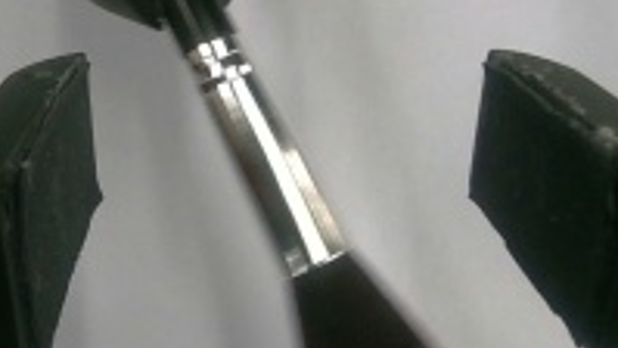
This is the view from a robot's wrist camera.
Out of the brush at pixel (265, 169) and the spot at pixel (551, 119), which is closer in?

The spot at pixel (551, 119).

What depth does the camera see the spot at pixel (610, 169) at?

About 78 mm.

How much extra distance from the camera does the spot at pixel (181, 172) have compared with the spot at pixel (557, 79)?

About 97 mm.

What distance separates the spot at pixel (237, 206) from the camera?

About 188 mm.

